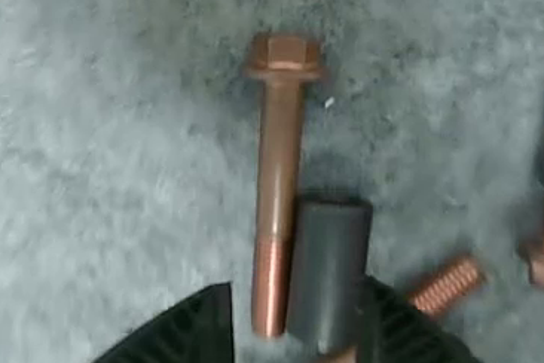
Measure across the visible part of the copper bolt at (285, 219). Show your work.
Real size ≈ 7.2 cm
Opposite edges: (285, 34), (285, 325)
Apparent size = 325 − 34 = 291 px
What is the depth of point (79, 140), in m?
0.170
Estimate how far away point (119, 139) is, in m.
0.169
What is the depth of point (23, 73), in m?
0.168
